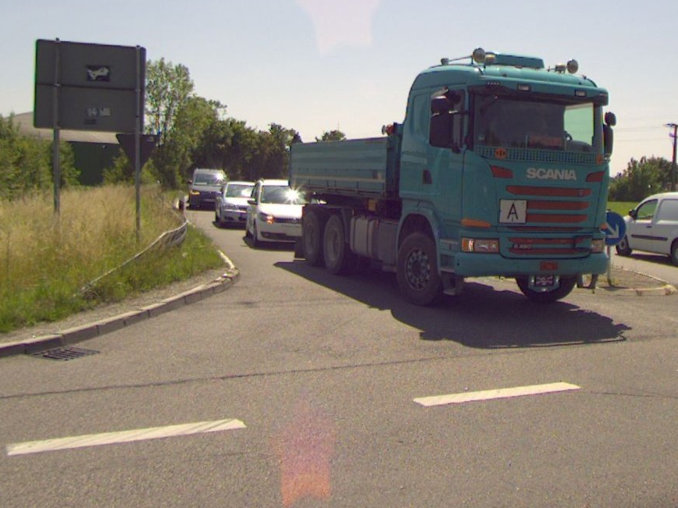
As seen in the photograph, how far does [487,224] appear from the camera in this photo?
9988 millimetres

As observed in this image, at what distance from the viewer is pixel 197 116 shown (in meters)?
66.3

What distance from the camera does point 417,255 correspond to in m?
11.0

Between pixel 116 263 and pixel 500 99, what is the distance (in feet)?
20.0

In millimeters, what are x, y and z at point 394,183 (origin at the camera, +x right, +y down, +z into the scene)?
(853, -1028, 11596)

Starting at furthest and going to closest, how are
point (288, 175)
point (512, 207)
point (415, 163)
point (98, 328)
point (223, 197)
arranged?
point (223, 197) > point (288, 175) > point (415, 163) > point (512, 207) > point (98, 328)

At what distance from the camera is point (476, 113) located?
11.3m

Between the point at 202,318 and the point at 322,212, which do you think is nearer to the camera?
the point at 202,318

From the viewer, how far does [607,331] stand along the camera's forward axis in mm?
9247

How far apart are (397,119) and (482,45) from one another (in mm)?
1739

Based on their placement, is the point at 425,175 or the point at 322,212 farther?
the point at 322,212

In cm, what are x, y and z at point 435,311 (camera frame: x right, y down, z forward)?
(128, 73, 1022)

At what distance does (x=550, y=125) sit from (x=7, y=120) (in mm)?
38899

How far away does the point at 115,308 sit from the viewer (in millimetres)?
9084

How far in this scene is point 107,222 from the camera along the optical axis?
1731 cm

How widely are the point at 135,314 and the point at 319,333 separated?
7.59ft

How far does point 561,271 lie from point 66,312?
6525 millimetres

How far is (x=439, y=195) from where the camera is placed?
1038 cm

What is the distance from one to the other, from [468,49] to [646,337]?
13.9 feet

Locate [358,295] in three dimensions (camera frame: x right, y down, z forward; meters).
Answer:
(0.29, 0.57, 11.23)

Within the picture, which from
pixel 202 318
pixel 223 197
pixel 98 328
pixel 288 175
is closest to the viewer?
pixel 98 328

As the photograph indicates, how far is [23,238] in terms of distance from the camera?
12183 millimetres

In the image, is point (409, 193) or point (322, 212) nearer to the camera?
point (409, 193)
